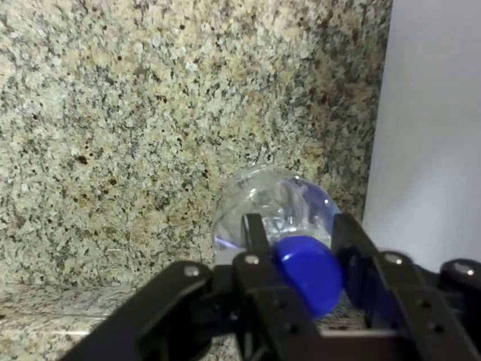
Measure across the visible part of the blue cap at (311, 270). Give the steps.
Real size ≈ 3.1 cm
Endpoints: (285, 237), (337, 303)
Apparent size = √((337 - 285)² + (303 - 237)²) = 84 px
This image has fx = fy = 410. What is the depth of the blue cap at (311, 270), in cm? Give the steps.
Distance = focal length · real size / apparent size = 410 · 3.1 / 84 = 15.1 cm
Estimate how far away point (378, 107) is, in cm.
45.9
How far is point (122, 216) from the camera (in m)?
0.486
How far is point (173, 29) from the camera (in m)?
0.435
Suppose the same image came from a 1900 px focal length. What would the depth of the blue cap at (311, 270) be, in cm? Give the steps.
Distance = focal length · real size / apparent size = 1900 · 3.1 / 84 = 70.1 cm
